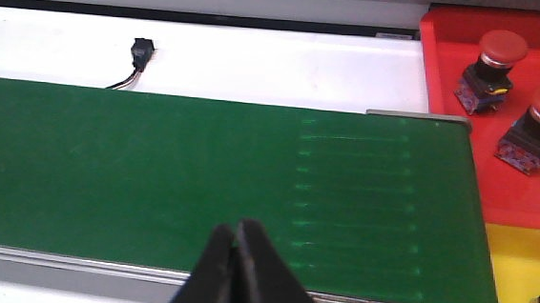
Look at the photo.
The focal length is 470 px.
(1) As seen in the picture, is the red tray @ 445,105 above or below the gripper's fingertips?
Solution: above
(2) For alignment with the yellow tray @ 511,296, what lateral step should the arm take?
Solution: right by 200 mm
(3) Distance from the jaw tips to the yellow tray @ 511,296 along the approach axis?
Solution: ~185 mm
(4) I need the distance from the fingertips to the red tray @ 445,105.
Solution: ~401 mm
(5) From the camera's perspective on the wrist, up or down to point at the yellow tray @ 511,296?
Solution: down
